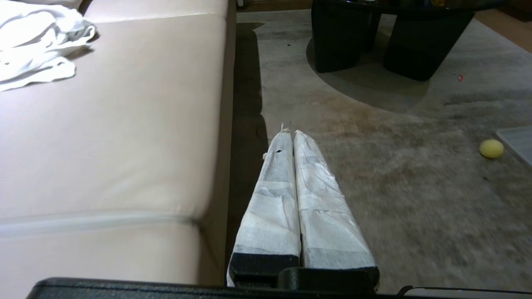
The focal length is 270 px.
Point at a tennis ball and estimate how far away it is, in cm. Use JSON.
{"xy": [491, 148], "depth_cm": 93.2}
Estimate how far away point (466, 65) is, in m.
1.397
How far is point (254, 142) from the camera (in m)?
1.053
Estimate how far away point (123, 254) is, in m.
0.330
